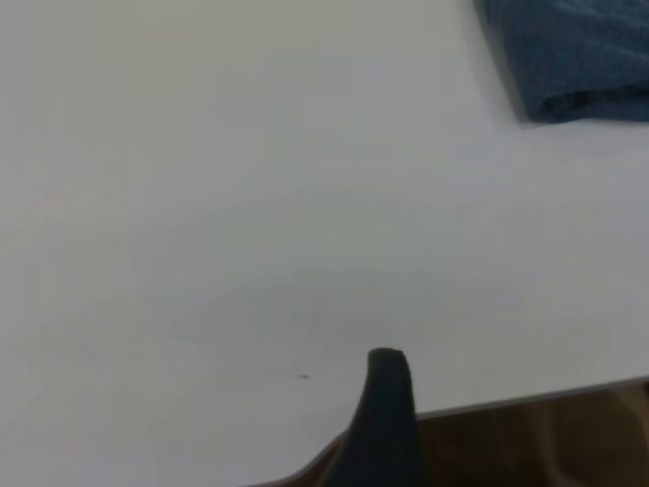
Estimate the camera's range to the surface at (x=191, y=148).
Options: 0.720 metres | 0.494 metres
0.494 metres
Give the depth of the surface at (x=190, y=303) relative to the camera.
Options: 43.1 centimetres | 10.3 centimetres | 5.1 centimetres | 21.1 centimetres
43.1 centimetres
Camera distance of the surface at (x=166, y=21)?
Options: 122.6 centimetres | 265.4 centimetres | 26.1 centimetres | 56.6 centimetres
56.6 centimetres
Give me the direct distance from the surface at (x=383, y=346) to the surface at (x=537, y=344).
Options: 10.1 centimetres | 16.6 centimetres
10.1 centimetres
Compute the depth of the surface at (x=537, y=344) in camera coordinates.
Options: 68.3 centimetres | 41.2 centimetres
41.2 centimetres
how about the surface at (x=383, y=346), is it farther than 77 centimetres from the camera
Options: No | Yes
No
